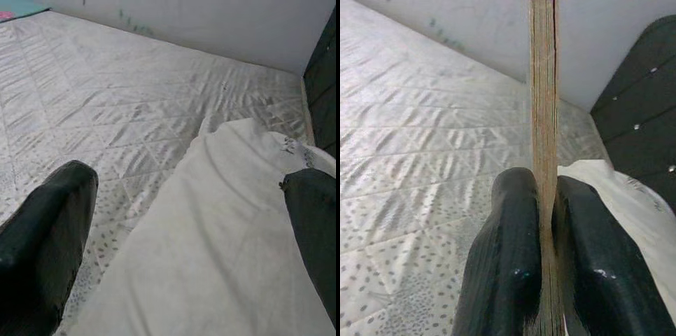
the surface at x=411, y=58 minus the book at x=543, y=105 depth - 915 millimetres.
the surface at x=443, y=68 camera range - 1061 millimetres.
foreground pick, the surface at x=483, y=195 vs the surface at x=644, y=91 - The surface at x=483, y=195.
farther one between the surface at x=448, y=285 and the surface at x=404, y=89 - The surface at x=404, y=89.
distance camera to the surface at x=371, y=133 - 639 millimetres.
